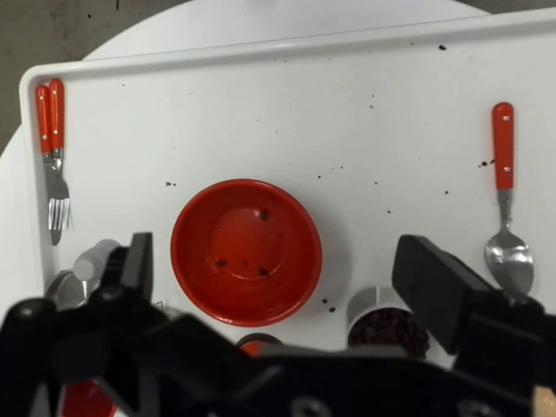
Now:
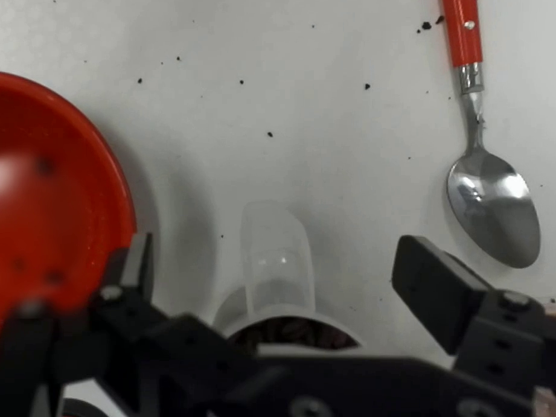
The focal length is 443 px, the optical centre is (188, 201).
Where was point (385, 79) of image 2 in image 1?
[457, 189]
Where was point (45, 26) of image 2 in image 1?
[272, 145]
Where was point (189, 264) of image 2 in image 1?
[336, 273]
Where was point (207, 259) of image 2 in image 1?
[346, 272]
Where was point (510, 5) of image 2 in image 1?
[534, 158]
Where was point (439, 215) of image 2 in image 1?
[480, 263]
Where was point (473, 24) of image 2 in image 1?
[509, 169]
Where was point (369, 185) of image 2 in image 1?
[442, 243]
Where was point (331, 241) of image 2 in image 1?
hidden
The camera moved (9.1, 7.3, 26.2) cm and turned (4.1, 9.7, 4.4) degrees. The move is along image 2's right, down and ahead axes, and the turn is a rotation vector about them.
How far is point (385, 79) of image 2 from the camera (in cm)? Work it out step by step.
Match in image 1: (457, 189)
Lens distortion: small
Corrected for the turn = (457, 189) rotated by (-4.1, -9.7, -4.4) degrees = (363, 204)
Disparity in y = 204 − 79 = 125 px
Pixels from centre = 204 − 201 = 3 px
Depth = (focal length × move down − pixels from centre × move ahead) ÷ disparity = (443 × 7.3 − 3 × 26.2) ÷ 125 = (3233.9 − 78.6) ÷ 125 = 3155.3 ÷ 125 = 25.2 cm
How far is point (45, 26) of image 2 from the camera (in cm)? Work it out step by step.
Match in image 1: (272, 145)
Lens distortion: small
Corrected for the turn = (272, 145) rotated by (-4.1, -9.7, -4.4) degrees = (193, 174)
Disparity in x = 193 − 45 = 148 px
Pixels from centre = 193 − 188 = 5 px
Depth = (focal length × move right − pixels from centre × move ahead) ÷ disparity = (443 × 9.1 − 5 × 26.2) ÷ 148 = (4031.3 − 131) ÷ 148 = 3900.3 ÷ 148 = 26.4 cm
